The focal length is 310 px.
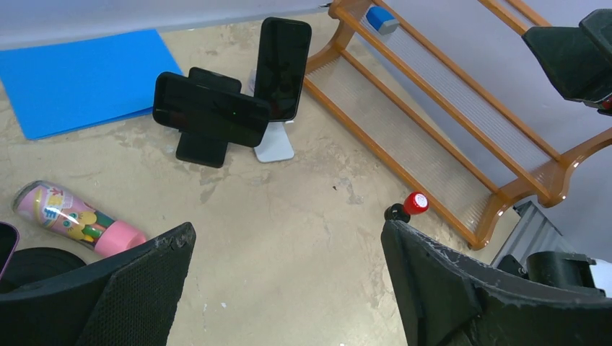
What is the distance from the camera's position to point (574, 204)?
0.656 meters

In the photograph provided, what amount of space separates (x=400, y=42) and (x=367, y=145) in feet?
0.680

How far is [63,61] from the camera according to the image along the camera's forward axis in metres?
0.455

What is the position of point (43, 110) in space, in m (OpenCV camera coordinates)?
(-0.359, -0.088, 0.412)

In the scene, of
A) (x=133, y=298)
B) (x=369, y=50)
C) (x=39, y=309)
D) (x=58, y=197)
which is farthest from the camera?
(x=369, y=50)

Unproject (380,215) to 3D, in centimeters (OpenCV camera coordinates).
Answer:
(12.3, 7.0, 54.2)

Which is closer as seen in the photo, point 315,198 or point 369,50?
point 315,198

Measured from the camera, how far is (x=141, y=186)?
1.357 ft

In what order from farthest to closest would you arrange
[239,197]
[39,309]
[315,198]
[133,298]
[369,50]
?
[369,50]
[315,198]
[239,197]
[133,298]
[39,309]

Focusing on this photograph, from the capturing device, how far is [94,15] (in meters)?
0.501

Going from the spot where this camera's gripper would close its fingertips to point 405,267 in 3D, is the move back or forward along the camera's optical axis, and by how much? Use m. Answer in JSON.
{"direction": "back", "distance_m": 0.021}

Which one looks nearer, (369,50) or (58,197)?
(58,197)

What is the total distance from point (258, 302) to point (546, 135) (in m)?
0.657

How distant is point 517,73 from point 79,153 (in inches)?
31.02

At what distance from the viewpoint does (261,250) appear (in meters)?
0.432

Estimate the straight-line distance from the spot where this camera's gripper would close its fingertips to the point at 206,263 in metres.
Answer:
0.292

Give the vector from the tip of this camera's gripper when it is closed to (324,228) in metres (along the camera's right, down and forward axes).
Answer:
(0.029, 0.057, 0.340)

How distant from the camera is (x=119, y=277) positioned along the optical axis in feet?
0.293

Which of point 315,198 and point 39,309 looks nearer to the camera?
point 39,309

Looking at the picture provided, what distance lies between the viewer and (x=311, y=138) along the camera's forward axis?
572mm

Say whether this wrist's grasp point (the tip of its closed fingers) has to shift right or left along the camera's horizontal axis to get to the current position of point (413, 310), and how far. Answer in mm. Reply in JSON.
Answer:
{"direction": "right", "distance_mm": 47}

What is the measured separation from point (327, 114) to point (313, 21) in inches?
12.19

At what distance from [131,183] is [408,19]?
0.698 metres

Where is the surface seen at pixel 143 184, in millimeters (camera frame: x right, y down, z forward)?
(-226, 11, 416)

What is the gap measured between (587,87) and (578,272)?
0.308m

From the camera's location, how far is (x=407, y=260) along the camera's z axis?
12.7 cm

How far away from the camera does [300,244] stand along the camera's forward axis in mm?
459
